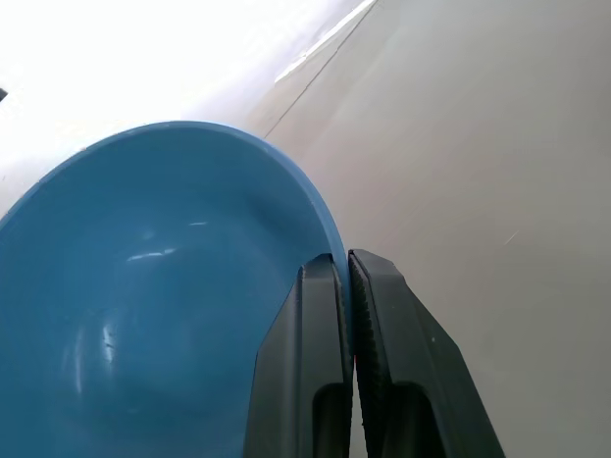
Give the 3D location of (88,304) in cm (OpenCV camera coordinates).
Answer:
(-8.4, 2.9, 15.2)

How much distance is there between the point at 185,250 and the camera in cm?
15.2

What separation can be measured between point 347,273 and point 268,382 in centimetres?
3.5

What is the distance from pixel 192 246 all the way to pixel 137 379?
0.054m

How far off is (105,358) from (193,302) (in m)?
0.041

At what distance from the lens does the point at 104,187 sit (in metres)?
0.142

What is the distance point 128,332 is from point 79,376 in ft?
0.075

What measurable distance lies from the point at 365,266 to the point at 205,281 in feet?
0.271

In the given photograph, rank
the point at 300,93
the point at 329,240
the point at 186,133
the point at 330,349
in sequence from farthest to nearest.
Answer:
1. the point at 300,93
2. the point at 186,133
3. the point at 329,240
4. the point at 330,349

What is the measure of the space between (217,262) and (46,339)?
7.0 cm

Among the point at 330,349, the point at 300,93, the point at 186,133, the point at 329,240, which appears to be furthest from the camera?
the point at 300,93

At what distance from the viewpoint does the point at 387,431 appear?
6.3 cm

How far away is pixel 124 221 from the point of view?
150mm

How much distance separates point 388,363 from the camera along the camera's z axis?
0.062 metres

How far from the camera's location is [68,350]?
0.484ft

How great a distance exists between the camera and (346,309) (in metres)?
0.086

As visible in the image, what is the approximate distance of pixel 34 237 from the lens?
0.459 ft

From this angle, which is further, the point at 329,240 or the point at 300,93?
the point at 300,93

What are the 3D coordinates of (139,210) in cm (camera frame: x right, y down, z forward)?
(-6.3, -0.7, 14.9)

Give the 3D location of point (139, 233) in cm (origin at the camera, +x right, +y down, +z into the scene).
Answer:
(-6.5, 0.2, 15.3)

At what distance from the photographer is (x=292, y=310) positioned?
0.072 metres

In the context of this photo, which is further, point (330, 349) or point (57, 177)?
point (57, 177)

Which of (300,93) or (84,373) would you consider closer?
(84,373)
